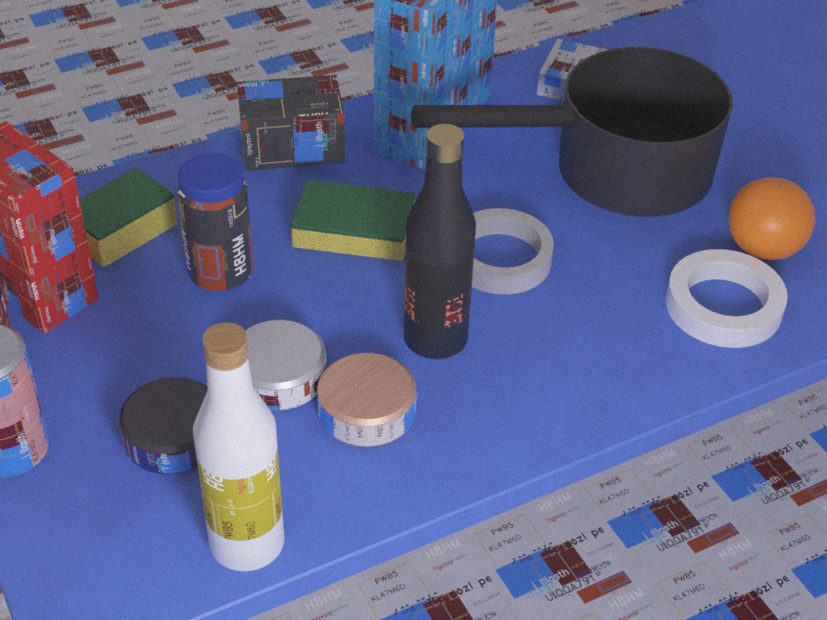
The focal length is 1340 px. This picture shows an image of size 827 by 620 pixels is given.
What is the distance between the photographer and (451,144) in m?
1.07

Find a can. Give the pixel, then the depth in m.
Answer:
[162,425], 1.111 m

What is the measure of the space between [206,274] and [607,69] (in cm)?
49.3

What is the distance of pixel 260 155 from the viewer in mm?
1397

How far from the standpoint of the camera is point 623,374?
3.973 feet

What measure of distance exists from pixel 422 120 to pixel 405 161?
14.1 cm

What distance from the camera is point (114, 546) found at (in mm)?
1065

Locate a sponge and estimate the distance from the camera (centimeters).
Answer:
(352,219), 130.9 centimeters

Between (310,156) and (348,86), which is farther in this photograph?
(348,86)

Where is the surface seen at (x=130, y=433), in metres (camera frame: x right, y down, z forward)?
(-0.233, 0.102, 1.103)

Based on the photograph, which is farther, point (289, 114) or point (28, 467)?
point (289, 114)

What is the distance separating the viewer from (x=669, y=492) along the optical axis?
188.3 centimetres

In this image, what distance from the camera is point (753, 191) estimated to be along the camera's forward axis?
129.3 cm

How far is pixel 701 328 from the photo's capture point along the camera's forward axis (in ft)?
4.05

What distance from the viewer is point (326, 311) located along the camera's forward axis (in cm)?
126.1

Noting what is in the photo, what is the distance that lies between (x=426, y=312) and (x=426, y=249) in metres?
0.07

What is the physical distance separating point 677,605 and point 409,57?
33.03 inches

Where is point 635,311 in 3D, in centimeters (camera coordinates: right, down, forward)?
(21.1, 0.1, 127.1)

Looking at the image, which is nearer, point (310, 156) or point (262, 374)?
point (262, 374)
